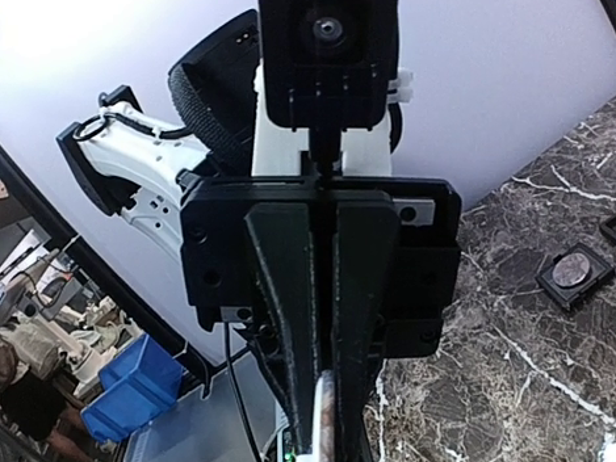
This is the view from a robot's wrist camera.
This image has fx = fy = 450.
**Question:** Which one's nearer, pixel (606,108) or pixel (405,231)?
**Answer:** Pixel (405,231)

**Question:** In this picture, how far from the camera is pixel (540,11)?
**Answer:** 62.5 cm

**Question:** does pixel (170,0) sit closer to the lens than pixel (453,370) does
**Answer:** No

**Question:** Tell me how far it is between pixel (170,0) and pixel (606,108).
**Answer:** 71.2 cm

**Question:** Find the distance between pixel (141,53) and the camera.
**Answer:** 61.4 cm

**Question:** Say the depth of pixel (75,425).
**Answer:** 272.6 cm

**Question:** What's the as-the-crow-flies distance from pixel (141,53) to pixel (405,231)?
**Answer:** 59.8 cm

